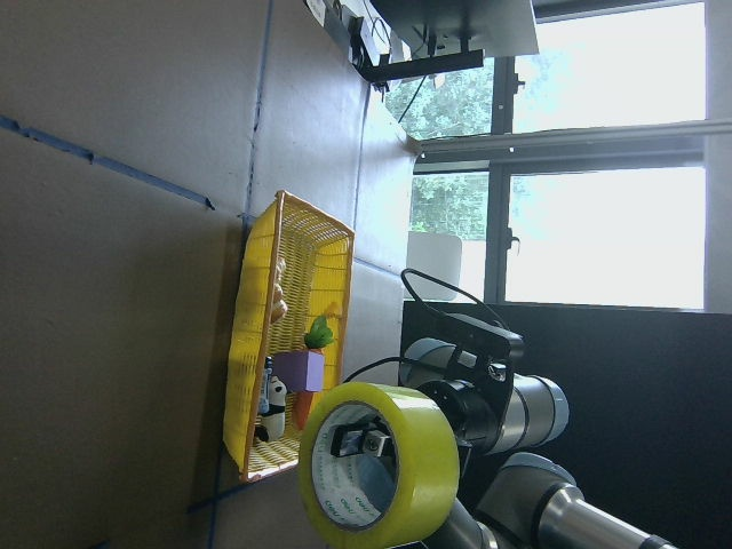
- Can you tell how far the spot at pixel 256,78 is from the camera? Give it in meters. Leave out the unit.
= 0.792
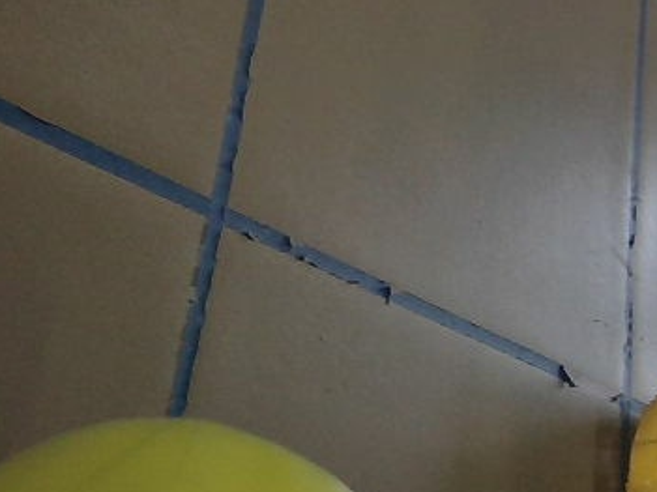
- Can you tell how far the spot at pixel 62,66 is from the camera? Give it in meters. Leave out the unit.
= 0.391
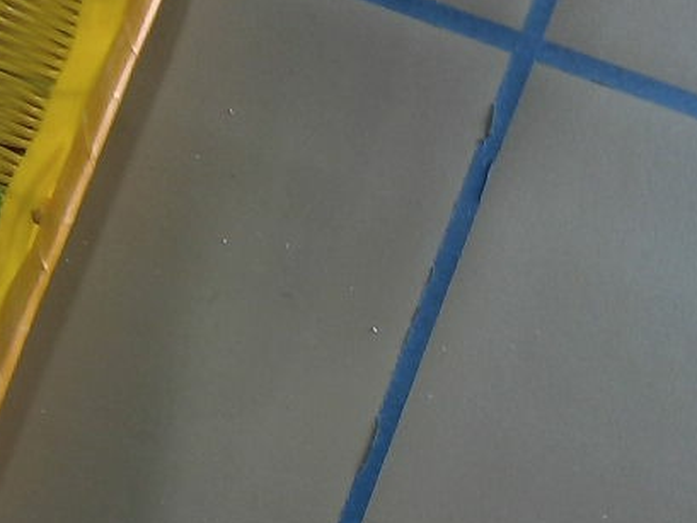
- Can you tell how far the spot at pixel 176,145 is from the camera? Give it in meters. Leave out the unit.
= 0.335
